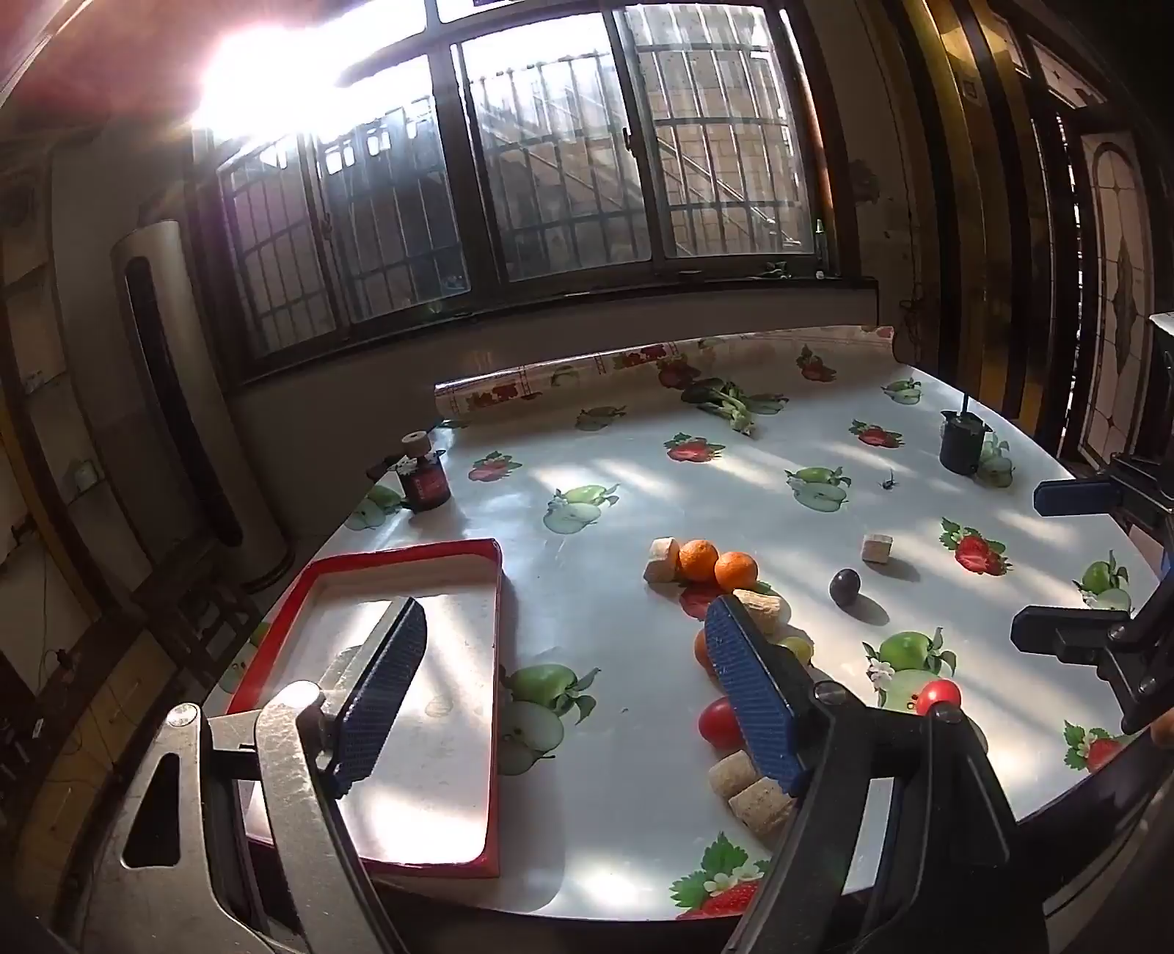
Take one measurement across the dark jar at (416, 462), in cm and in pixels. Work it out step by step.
Actual size ≈ 9.7 cm
Endpoints: (408, 433), (431, 509)
Size in the image = sqrt((431 - 408)^2 + (509 - 433)^2) = 79 px
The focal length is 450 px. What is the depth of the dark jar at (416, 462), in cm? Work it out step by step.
Depth = focal length * actual size / size in the image = 450 * 9.7 / 79 = 55.3 cm
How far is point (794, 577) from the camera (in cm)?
33.4
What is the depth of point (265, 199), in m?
1.449
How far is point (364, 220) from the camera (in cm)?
150.5
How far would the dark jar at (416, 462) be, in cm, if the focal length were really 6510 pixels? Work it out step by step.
Depth = focal length * actual size / size in the image = 6510 * 9.7 / 79 = 799.3 cm
